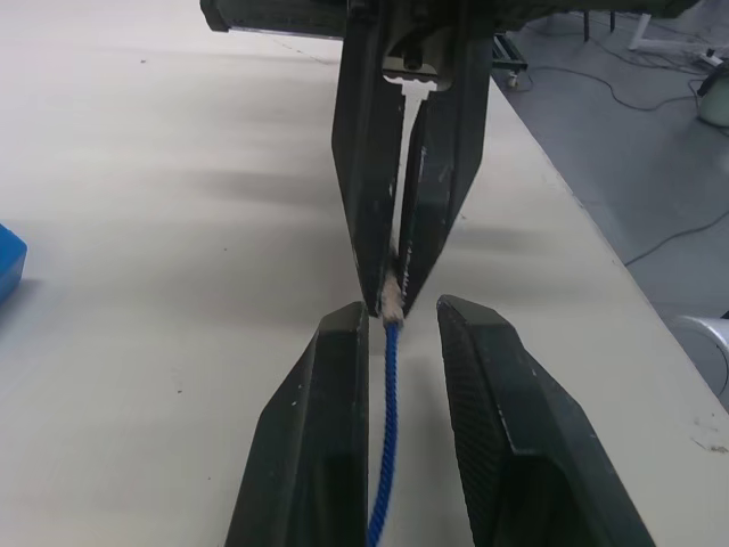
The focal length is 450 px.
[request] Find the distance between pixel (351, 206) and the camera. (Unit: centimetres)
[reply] Depth: 10.1 centimetres.
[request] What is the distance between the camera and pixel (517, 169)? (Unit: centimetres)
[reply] 19.3 centimetres or so.
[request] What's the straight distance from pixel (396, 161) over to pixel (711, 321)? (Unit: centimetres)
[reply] My estimate is 29.1 centimetres.
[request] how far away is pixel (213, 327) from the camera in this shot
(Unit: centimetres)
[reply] I'd estimate 11.7 centimetres.
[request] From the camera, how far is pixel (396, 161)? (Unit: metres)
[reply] 0.102 metres or so.
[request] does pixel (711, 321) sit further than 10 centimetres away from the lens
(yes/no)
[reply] yes
